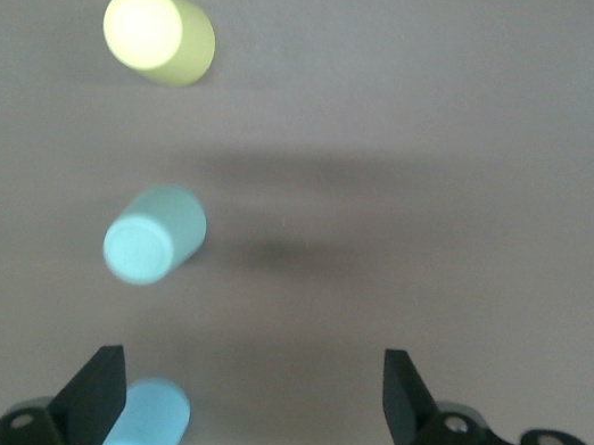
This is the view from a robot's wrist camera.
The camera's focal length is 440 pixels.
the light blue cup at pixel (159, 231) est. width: 62 mm
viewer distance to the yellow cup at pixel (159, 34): 308 mm
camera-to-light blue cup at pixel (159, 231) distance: 336 mm
